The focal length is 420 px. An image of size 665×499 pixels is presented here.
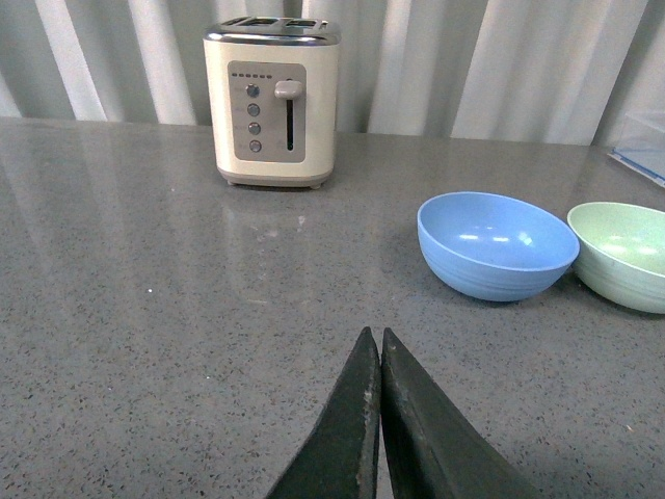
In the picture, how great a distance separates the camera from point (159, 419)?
0.821ft

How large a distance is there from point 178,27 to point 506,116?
596mm

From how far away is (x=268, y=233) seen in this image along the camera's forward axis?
1.456 feet

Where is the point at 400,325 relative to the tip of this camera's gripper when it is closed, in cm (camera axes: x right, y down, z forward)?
(4.5, 3.4, 22.8)

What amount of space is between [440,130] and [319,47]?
1.330ft

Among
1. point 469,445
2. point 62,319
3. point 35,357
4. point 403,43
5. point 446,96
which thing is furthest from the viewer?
point 446,96

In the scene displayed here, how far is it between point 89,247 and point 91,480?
25.3 centimetres

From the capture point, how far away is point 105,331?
0.31 m

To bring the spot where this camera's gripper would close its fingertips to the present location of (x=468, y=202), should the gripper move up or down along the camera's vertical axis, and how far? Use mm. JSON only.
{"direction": "up", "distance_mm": 75}

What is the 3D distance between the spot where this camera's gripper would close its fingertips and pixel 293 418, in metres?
0.17

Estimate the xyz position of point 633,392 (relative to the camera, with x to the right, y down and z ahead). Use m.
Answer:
(0.207, 0.094, 0.283)

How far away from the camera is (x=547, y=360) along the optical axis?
1.002 feet

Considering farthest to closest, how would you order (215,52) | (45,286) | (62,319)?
(215,52), (45,286), (62,319)

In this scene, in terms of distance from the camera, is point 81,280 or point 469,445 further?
point 81,280

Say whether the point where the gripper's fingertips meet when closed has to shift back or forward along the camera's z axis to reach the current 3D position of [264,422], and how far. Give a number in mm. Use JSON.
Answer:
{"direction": "forward", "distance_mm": 150}

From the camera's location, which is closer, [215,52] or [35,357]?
[35,357]

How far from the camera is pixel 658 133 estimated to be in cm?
64.2

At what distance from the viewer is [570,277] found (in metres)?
0.40

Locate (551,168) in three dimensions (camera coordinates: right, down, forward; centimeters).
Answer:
(34.9, -13.8, 65.6)

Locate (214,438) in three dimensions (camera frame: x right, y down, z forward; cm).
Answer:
(-6.9, 10.7, 24.2)

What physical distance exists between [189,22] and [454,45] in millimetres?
445

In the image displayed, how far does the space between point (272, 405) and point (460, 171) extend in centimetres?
48.9

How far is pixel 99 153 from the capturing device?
2.067 feet

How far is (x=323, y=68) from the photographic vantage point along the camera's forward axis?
1.463ft

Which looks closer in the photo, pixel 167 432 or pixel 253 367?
pixel 167 432

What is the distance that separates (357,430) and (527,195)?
57.4 centimetres

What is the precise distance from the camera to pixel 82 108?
0.75 meters
